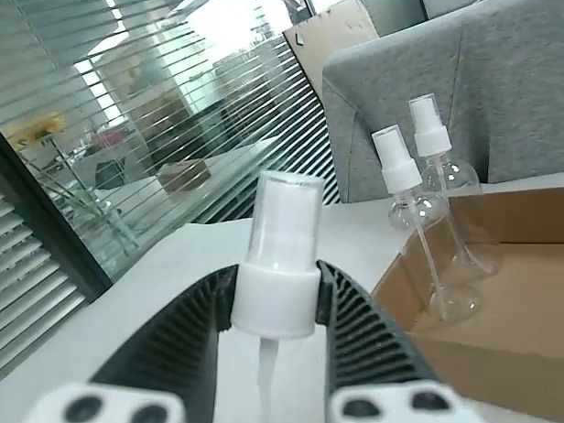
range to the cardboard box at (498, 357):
21.2 cm.
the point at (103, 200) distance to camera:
77.7 cm.
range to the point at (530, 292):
29.6 cm.
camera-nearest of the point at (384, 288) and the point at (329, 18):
The point at (384, 288).
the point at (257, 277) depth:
12.0 cm.
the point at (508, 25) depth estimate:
34.3 cm.
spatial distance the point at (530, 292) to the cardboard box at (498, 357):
10.9 cm.
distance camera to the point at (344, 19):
124.6 cm.
